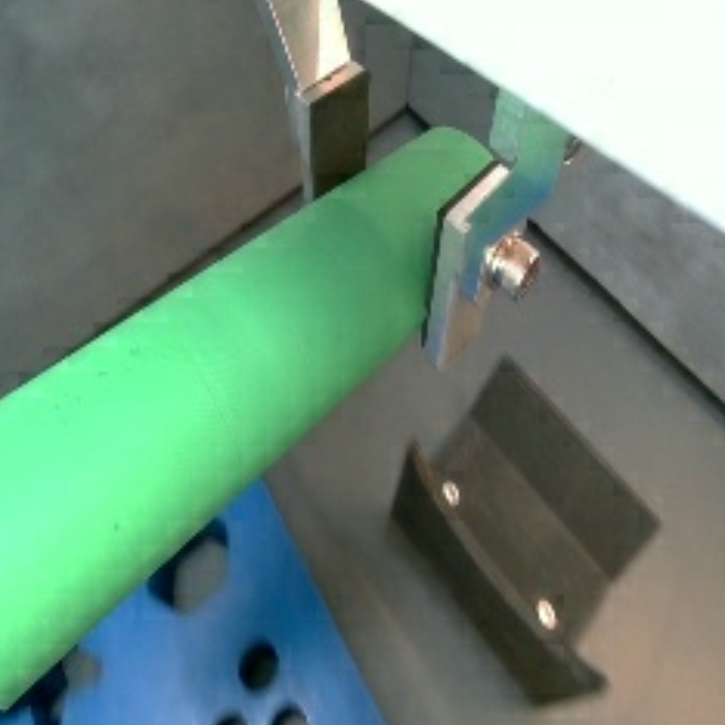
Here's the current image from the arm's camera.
Between the spot at pixel (456, 478) and the spot at pixel (627, 199), the object deeper in the scene is the spot at pixel (627, 199).
Depth comparison of the spot at pixel (639, 689) and the spot at pixel (320, 320): the farther is the spot at pixel (639, 689).
The distance between the lens and the spot at pixel (723, 667) is 28.8 cm.
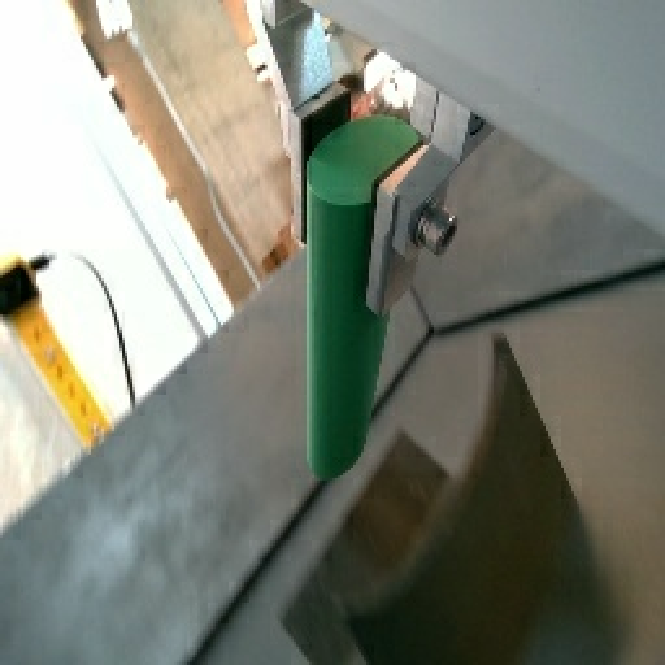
Between the spot at pixel (190, 338) and the spot at pixel (237, 74), the object deeper in the scene is the spot at pixel (237, 74).
Depth comparison of the spot at pixel (89, 502) and the spot at pixel (409, 224): the farther is the spot at pixel (89, 502).
The distance between the lens and the spot at pixel (632, 627) is 14.9 cm.
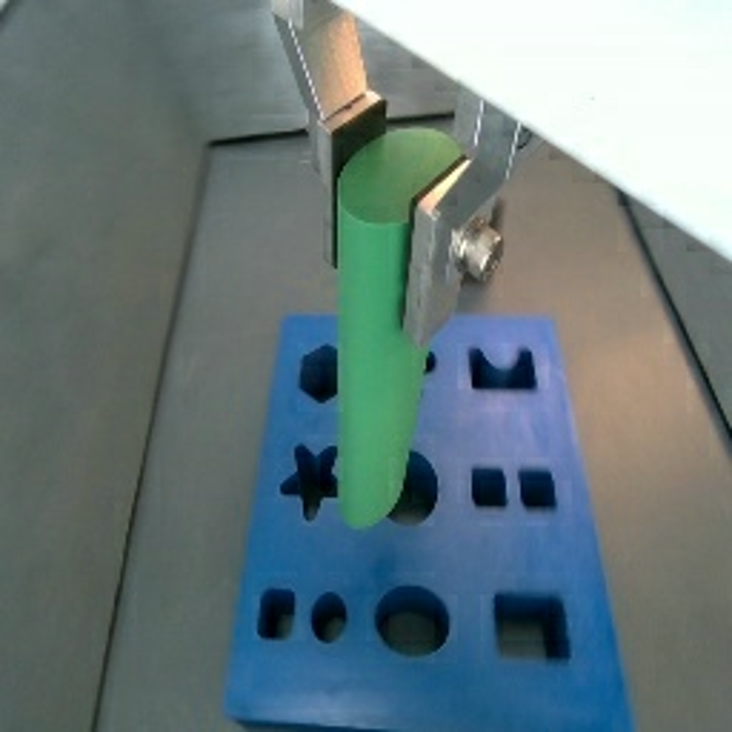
Between the spot at pixel (278, 233) and the spot at pixel (47, 238), the object deeper in the scene is the spot at pixel (278, 233).
Depth comparison of the spot at pixel (301, 170) and the spot at pixel (18, 355): the farther is the spot at pixel (301, 170).
The distance between the lens and the spot at pixel (275, 456) is 32.8 cm.
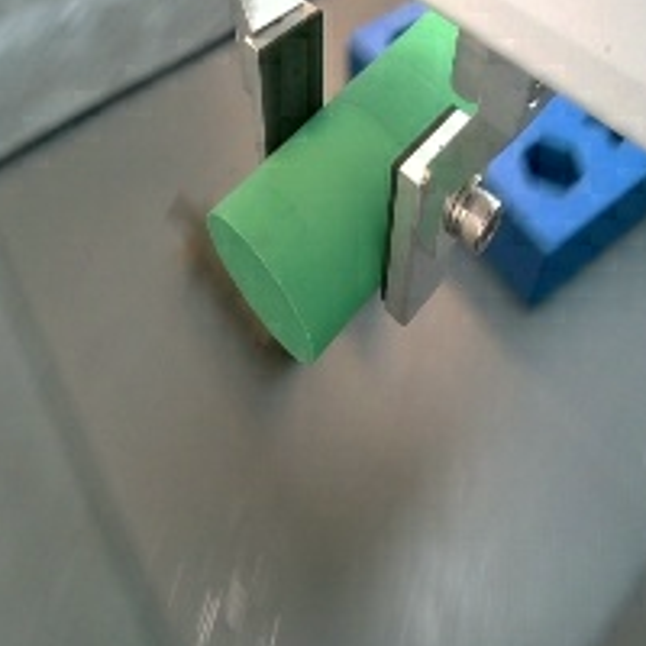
Between the spot at pixel (634, 495) and the spot at pixel (599, 276), the object deeper in the scene is the spot at pixel (599, 276).
Depth comparison of the spot at pixel (282, 318) and the spot at pixel (176, 531): the farther is the spot at pixel (176, 531).
The distance between the lens and the spot at pixel (43, 586) is 24.2 cm.
